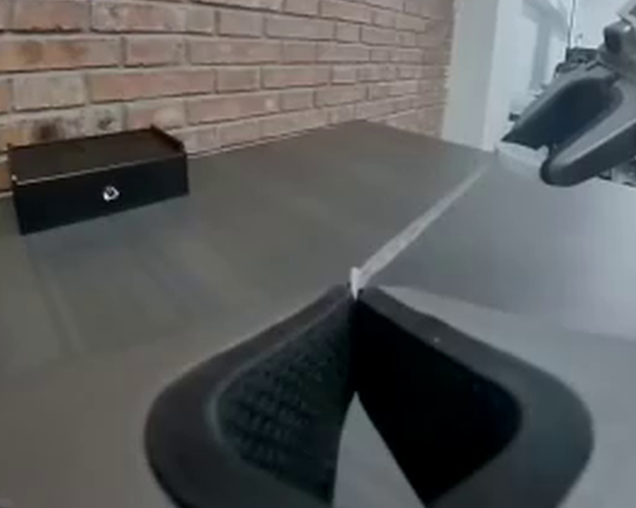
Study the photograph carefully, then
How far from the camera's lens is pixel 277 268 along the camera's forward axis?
0.438 metres

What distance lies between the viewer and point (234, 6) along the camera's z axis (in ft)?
2.000

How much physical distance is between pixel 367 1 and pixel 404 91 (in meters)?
0.404

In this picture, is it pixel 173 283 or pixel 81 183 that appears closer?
pixel 173 283

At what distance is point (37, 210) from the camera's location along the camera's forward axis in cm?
42.3

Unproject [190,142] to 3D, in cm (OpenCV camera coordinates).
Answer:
(-25.9, -20.9, 69.6)

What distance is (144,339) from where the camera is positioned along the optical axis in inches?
13.09

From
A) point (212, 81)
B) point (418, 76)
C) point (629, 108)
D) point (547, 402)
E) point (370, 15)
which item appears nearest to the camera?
point (547, 402)

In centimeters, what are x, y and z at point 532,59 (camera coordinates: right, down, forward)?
(209.1, -173.3, 279.8)

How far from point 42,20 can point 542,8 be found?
348.1 cm

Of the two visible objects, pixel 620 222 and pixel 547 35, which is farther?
pixel 547 35

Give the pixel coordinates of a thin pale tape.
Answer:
[394, 246]

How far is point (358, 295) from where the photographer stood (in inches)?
4.41

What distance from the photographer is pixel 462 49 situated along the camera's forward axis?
1.355m

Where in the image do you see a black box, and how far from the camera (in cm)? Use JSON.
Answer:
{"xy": [98, 178], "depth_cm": 45.9}

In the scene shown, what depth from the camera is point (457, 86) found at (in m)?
1.446

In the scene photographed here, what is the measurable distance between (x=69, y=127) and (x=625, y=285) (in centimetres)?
84.3

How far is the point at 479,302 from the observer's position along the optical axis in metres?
0.383

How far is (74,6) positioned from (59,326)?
0.462m
